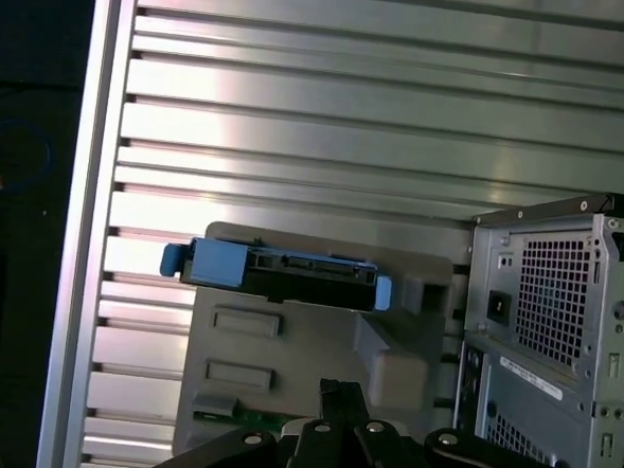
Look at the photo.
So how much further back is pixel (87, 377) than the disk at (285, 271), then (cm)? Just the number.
15.0
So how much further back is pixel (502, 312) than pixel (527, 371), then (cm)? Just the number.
7.1
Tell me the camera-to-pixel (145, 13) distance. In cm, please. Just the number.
37.4
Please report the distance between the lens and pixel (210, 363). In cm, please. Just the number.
35.1
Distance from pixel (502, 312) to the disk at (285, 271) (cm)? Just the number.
20.2
